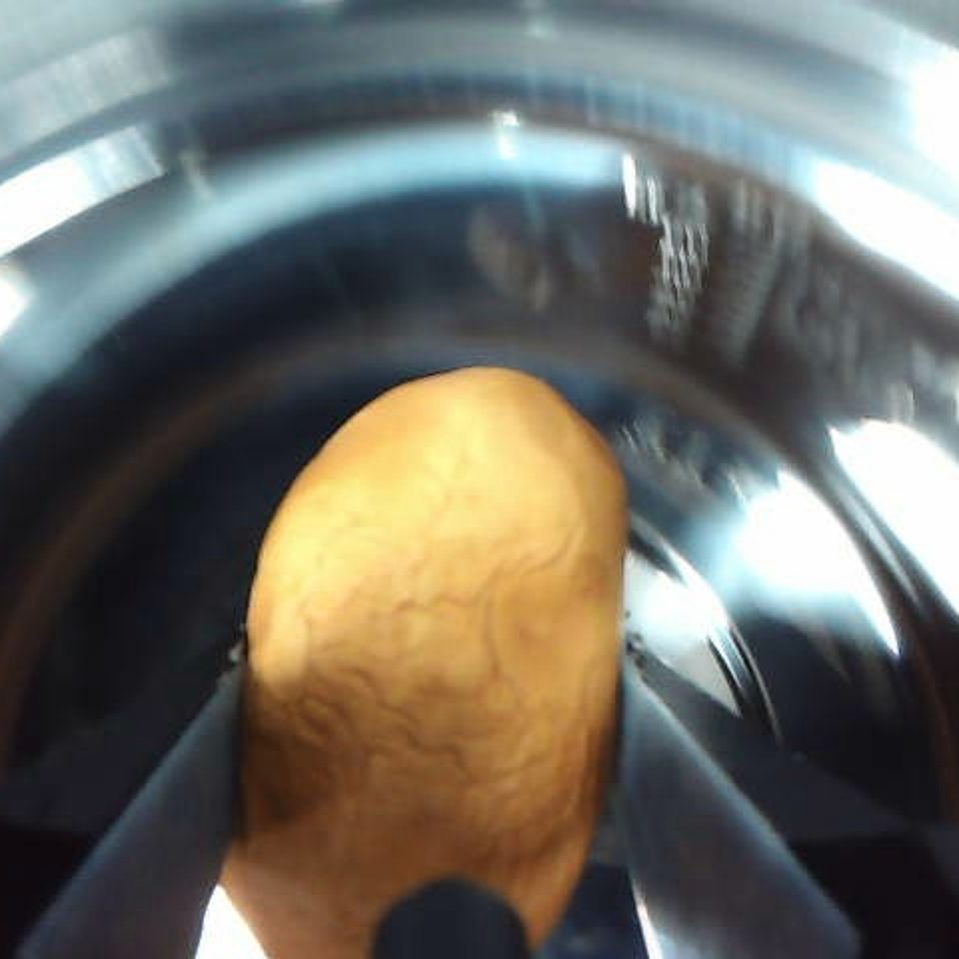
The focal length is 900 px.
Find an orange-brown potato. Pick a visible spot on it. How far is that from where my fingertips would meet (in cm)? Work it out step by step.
Where the fingertips would meet: pixel (438, 650), depth ≈ 13.4 cm
Orange-brown potato: pixel (434, 640), depth ≈ 9.6 cm
Forward = object depth - fingertip depth = 9.6 - 13.4 = -3.8 cm
Right of the fingertips ≈ 0.0 cm
Down from the fingertips ≈ -0.8 cm
Distance = sqrt(forward^2 + right^2 + down^2) = sqrt((-3.8)^2 + 0.0^2 + (-0.8)^2) = 3.9 cm
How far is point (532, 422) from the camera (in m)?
0.110
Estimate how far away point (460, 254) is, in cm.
16.1
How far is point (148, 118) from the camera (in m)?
0.149
